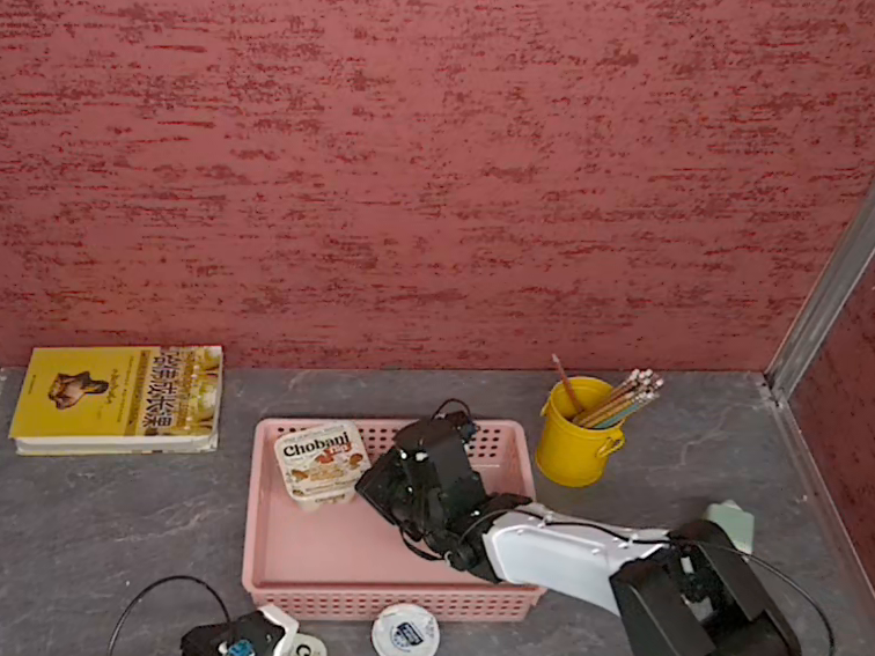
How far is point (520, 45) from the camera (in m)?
0.893
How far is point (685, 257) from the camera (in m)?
1.111
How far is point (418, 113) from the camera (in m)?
0.958
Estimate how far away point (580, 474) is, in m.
1.095
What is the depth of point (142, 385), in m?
1.171
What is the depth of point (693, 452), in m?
1.146
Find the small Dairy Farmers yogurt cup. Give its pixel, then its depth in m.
(405, 635), 0.905 m
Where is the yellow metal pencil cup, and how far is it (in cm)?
(572, 452), 106.1 cm
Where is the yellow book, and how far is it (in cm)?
(68, 400), 115.0 cm
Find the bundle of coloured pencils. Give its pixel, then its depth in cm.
(638, 389), 99.2 cm
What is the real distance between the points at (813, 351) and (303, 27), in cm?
84.0
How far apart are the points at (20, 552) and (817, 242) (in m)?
1.098
